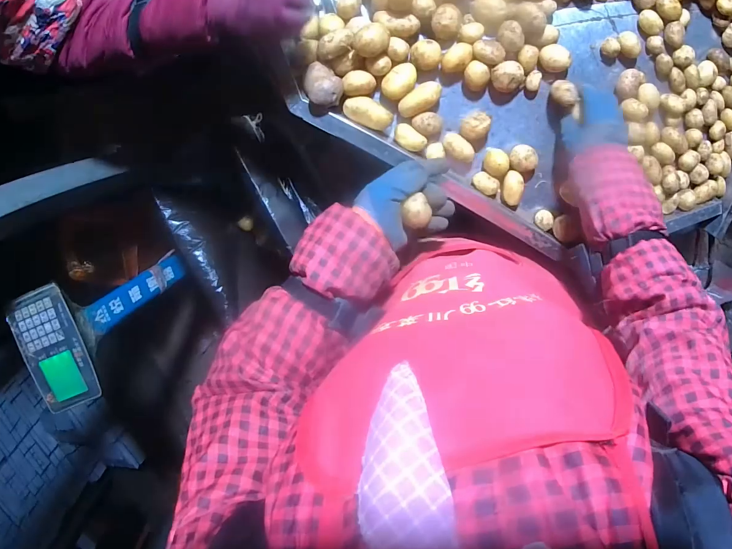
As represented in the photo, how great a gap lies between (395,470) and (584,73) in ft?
1.84

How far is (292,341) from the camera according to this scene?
363 millimetres

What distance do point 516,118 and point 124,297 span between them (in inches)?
35.28

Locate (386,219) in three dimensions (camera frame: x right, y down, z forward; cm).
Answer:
(2.2, -6.0, 40.8)

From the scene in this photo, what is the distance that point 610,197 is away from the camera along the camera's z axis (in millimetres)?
361

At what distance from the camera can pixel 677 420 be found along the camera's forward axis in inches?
7.20

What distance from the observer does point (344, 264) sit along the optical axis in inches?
15.26

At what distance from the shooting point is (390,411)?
0.18m

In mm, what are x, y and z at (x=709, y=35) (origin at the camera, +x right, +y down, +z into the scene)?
(540, -401, 323)

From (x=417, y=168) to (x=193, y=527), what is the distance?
1.337 feet

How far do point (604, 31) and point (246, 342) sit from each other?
63.1cm

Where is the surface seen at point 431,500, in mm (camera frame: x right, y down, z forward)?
(24, 96, 137)

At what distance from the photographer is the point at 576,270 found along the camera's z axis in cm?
44.0

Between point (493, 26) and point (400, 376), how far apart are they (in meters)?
0.48

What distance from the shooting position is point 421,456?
154 millimetres

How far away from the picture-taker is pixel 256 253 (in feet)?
3.03

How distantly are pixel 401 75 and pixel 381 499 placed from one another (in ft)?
1.57

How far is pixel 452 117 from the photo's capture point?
49.3 cm
